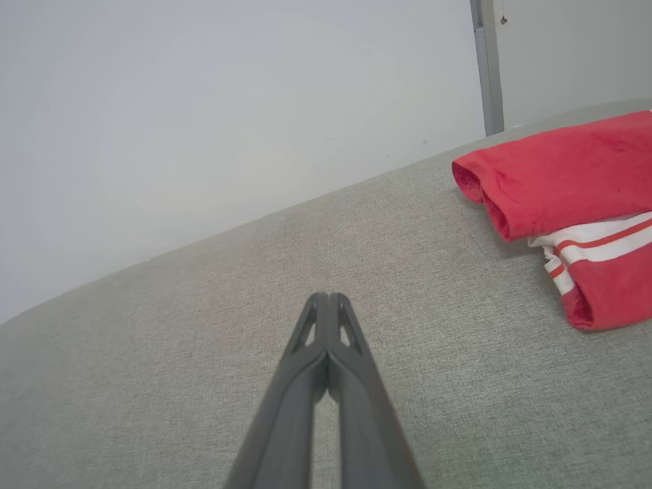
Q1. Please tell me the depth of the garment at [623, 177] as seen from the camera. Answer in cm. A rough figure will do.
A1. 20

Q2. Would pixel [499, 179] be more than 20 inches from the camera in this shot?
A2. no

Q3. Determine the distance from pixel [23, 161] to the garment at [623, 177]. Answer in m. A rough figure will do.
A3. 0.81

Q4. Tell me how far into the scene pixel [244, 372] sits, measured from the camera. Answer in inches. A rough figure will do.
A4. 9

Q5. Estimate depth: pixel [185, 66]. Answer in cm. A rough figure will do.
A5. 51

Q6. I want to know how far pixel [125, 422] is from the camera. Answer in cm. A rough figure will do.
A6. 24

